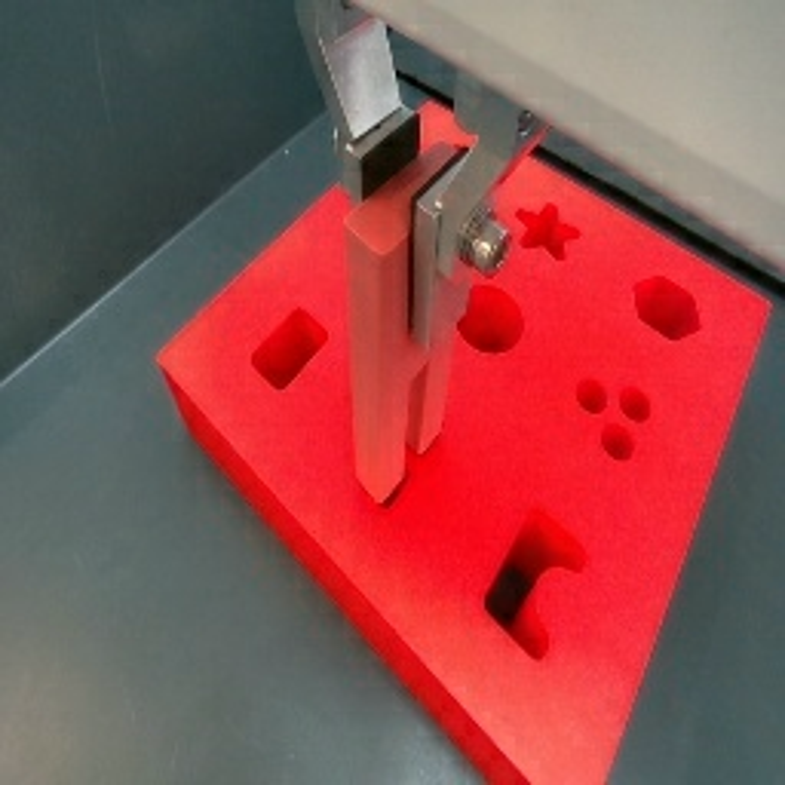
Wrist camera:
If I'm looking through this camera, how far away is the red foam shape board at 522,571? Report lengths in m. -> 0.231
